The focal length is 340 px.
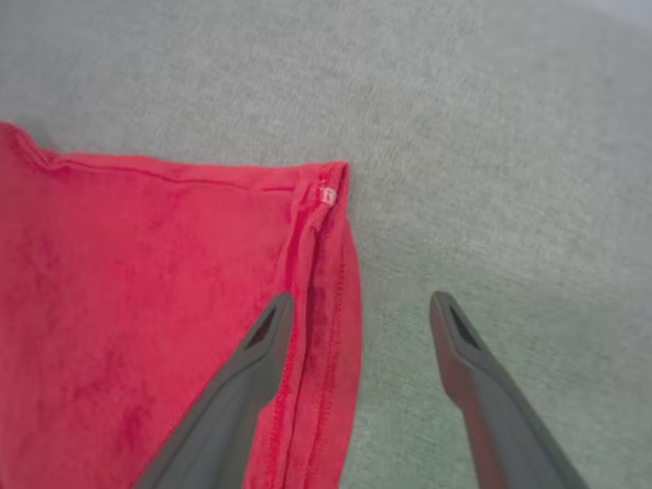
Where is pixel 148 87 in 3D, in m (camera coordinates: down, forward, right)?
(-0.086, 0.189, -0.097)

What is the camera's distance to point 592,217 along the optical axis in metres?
0.15

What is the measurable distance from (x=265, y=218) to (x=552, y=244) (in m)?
0.14

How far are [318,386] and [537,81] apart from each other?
0.19m

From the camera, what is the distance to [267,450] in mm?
143

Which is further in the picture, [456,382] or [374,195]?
[374,195]

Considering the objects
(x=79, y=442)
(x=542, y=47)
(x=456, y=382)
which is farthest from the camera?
(x=542, y=47)

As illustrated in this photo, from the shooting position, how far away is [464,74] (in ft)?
0.58

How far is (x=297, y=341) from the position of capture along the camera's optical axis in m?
0.15

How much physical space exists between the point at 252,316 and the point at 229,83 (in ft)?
0.41

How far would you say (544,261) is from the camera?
15.2 centimetres

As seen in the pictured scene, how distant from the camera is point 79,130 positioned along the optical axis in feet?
0.61

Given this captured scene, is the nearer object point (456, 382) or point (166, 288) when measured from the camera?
point (456, 382)

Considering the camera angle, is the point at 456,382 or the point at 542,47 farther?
the point at 542,47

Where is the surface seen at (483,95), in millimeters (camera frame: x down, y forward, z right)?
(-80, 173, 84)

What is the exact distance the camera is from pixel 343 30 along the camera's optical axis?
18.9cm

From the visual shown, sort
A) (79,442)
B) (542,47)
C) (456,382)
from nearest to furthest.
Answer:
(456,382)
(79,442)
(542,47)

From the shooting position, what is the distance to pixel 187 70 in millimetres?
189

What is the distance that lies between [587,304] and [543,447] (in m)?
0.12

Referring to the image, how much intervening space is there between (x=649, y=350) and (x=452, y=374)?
13.3cm

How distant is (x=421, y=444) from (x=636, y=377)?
0.340 feet

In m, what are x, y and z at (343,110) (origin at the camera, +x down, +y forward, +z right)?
(-0.070, 0.176, 0.009)

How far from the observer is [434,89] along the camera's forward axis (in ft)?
0.58
